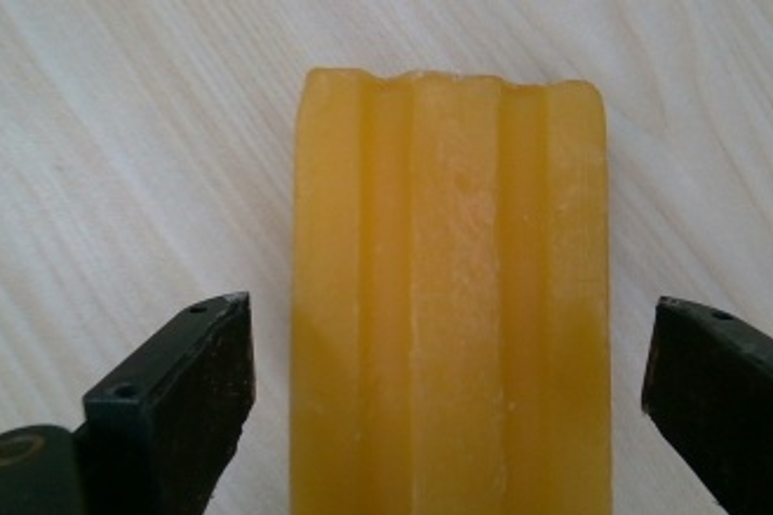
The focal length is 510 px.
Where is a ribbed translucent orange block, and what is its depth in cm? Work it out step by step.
Location: (452, 346)
Endpoints: (292, 317), (607, 317)
Size in pixels = 607 - 292 = 315 px
Actual size: about 6.9 cm
Distance = focal length * actual size / size in pixels = 510 * 6.9 / 315 = 11.2 cm
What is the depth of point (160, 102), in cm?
13.8
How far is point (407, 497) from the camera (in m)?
0.109
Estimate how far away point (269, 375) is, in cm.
13.8
